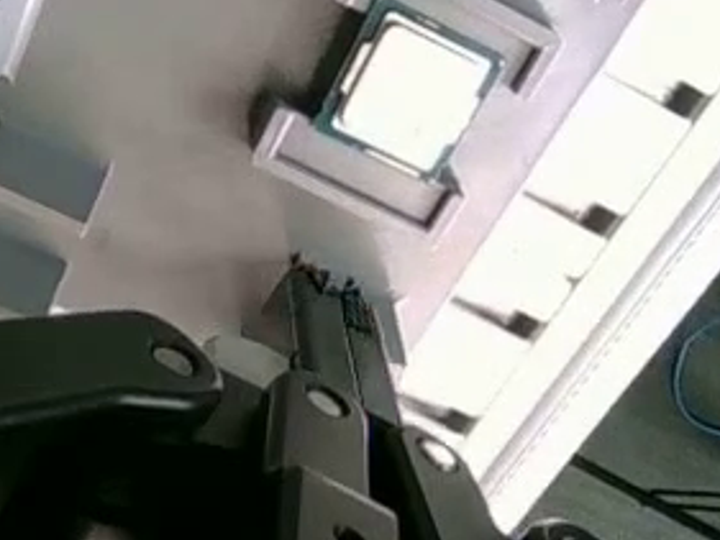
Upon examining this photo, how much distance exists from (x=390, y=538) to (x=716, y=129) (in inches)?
9.45

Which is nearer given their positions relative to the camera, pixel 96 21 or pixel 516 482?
pixel 96 21

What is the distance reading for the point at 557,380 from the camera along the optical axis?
0.342 m

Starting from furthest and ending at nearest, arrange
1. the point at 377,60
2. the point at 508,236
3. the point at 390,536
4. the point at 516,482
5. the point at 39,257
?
the point at 516,482
the point at 508,236
the point at 39,257
the point at 377,60
the point at 390,536

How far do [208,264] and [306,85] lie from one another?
0.197 ft

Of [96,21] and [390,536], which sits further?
[96,21]

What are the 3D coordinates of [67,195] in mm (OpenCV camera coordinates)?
(-76, -20, 263)

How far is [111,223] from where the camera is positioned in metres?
0.296

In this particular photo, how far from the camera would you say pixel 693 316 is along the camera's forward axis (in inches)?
52.33

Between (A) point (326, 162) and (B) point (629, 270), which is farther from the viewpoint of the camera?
(B) point (629, 270)

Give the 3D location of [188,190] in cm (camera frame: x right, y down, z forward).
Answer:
(-5.0, -2.3, 29.3)

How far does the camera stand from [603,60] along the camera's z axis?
290 millimetres

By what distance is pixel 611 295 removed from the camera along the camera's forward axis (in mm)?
327

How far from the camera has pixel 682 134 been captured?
307 mm

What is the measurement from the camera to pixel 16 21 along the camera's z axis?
25.7cm

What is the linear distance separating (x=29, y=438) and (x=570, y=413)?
0.273 m

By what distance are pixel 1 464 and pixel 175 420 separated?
21 mm

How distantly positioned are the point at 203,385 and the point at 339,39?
18.4 cm

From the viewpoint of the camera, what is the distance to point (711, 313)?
1329mm

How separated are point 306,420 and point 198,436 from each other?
0.012m

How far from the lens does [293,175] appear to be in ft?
0.923

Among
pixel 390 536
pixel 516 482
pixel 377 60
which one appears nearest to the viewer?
pixel 390 536

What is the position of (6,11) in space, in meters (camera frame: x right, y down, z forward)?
(-0.083, -0.060, 0.237)
